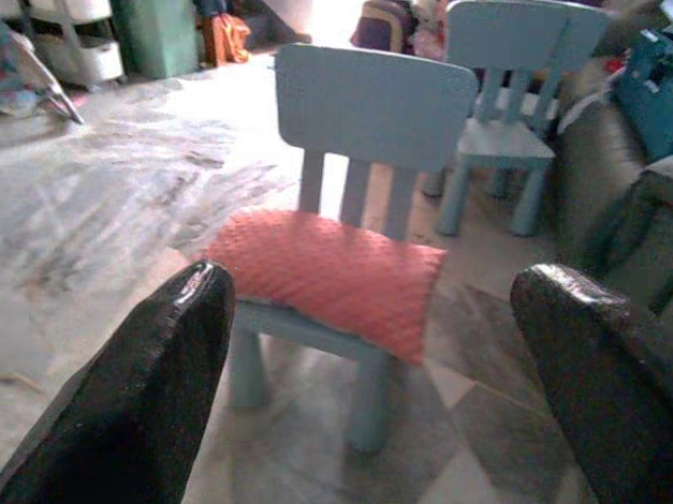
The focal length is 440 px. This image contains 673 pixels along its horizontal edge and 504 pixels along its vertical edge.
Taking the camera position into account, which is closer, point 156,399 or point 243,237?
point 156,399

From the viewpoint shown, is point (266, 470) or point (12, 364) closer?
point (266, 470)

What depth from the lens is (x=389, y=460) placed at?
2.853 ft

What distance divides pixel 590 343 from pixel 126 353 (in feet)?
0.247

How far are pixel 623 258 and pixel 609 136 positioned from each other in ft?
1.266

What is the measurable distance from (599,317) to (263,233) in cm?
73.2

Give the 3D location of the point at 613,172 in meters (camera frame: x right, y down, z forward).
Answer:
(0.585, -0.169, 0.917)

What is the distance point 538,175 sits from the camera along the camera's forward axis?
134.5 centimetres

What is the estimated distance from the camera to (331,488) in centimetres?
82.9

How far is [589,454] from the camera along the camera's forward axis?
0.256 feet

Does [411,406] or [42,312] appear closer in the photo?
[411,406]

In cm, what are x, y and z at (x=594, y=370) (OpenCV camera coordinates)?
(4.4, 2.0, 7.5)

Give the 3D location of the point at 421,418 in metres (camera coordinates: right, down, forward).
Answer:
(0.181, 0.355, 0.935)

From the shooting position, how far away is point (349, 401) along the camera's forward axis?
957 mm

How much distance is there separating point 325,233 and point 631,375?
72.3 centimetres

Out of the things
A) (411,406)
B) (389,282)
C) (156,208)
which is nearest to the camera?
(389,282)

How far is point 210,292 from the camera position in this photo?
0.088 metres

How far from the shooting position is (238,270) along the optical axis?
729 millimetres

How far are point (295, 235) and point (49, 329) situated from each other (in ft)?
2.392

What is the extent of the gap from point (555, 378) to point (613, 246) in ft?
3.059

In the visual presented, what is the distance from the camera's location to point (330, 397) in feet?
3.160

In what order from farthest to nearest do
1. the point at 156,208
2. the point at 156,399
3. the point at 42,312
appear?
the point at 156,208
the point at 42,312
the point at 156,399

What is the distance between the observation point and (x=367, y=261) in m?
0.723
